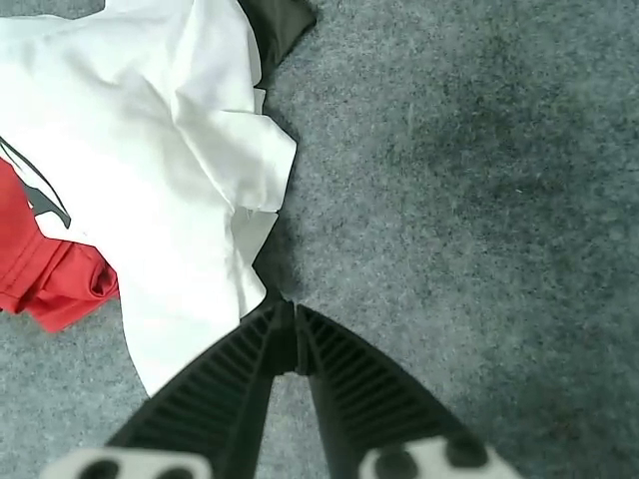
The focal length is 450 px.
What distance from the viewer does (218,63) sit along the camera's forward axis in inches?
9.21

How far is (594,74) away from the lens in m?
0.243

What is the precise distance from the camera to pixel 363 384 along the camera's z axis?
97 mm

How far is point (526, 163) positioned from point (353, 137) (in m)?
0.097

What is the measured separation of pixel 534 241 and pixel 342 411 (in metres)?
0.199

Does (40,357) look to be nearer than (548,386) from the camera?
No

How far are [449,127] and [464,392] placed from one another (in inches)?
5.92

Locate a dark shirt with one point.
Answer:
(280, 15)

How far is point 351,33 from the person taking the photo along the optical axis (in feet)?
0.879

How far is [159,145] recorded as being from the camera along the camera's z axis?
0.213 meters

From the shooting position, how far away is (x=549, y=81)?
247mm

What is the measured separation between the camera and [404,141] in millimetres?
262

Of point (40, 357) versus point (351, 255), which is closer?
point (351, 255)

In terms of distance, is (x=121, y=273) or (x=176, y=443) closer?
(x=176, y=443)

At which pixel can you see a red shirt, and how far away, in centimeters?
(51,278), 28.1 centimeters

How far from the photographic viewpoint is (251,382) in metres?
0.098

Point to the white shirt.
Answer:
[150,149]

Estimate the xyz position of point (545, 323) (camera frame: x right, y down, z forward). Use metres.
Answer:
(0.125, 0.046, 0.247)

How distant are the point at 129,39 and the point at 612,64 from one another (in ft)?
0.819

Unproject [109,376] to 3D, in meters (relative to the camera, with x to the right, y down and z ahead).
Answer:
(-0.137, 0.089, 0.297)
